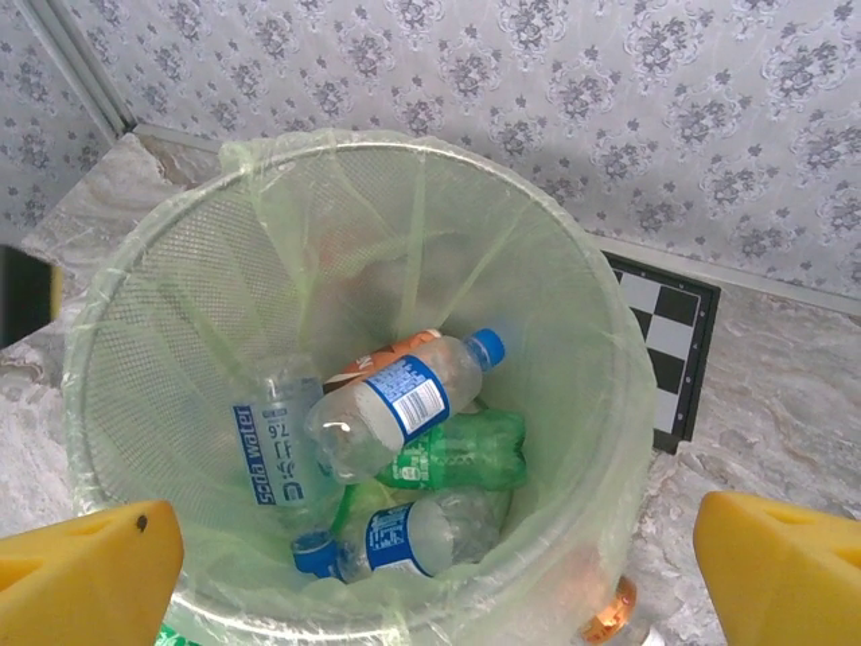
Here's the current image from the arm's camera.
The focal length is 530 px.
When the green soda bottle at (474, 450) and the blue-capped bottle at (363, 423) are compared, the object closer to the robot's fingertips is the blue-capped bottle.
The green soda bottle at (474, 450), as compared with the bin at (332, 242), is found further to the right in the image.
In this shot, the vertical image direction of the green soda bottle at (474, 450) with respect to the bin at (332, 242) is down.
